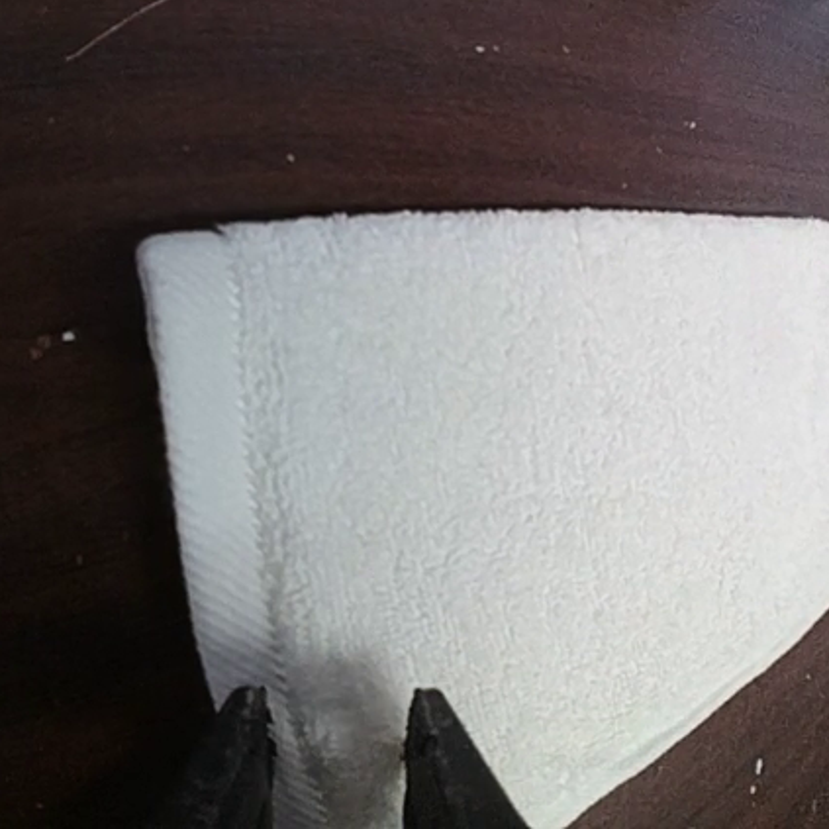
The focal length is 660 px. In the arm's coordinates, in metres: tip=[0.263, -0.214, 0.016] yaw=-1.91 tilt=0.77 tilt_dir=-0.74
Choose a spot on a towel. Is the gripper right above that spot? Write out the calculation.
Towel: at (553, 467)
Spot straight below the gripper: (317, 708)
Gap right in the image ~ 0.049 m
Gap up in the image ~ 0.043 m
Image right, in the arm's axes = (cos(yaw), sin(yaw)) = (cos(-1.91), sin(-1.91)) = (-0.333, -0.943)
Image up, in the arm's axes = (-sin(yaw), cos(yaw)) = (0.943, -0.333)
Move = gap right * image right + gap up * image up = 0.049 * (-0.333, -0.943) + 0.043 * (0.943, -0.333) = (0.024, -0.061) m
New position = tip + move = (0.263, -0.214) + (0.024, -0.061) = (0.287, -0.275) m
Length of the move = sqrt(0.024**2 + (-0.061)**2) = 0.066 m
Lined up (within 0.02 m)? 0.066 >= 0.02, so no
